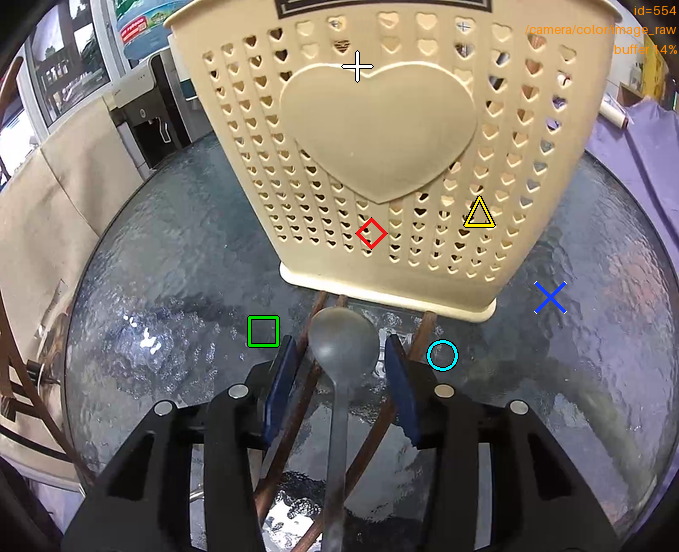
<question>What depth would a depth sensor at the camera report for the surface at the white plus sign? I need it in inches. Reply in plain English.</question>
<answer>It's 2.0 inches away.</answer>
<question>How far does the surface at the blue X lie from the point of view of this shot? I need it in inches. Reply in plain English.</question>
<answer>5.2 inches, roughly.</answer>
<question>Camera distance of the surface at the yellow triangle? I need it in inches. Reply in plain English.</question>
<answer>Approximately 3.1 inches.</answer>
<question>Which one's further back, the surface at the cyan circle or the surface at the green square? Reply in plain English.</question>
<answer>The surface at the green square is farther.</answer>
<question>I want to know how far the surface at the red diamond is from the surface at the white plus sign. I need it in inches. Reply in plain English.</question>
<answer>2.6 inches or so.</answer>
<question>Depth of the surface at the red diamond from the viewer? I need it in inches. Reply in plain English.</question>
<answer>I'd estimate 4.2 inches.</answer>
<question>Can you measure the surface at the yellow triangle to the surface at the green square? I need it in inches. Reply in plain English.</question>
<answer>Close to 5.0 inches.</answer>
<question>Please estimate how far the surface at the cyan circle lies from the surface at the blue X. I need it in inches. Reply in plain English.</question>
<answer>It comes to 3.5 inches.</answer>
